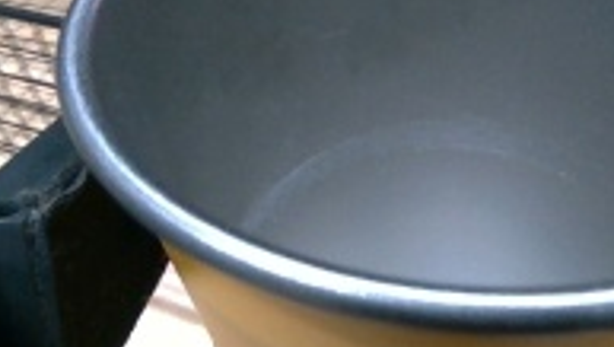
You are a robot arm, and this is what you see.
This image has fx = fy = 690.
Is pixel column 443, row 109 or is pixel column 542, row 307 the farther one from the camera?
[A] pixel column 443, row 109 [B] pixel column 542, row 307
[A] pixel column 443, row 109
what is distance of pixel column 599, row 160 to the camera
[A] 16.5 centimeters [B] 10.6 centimeters [C] 25.6 centimeters
[B] 10.6 centimeters
Which of these two is further from the camera: pixel column 443, row 148, pixel column 17, row 128?
[A] pixel column 443, row 148 [B] pixel column 17, row 128
[B] pixel column 17, row 128
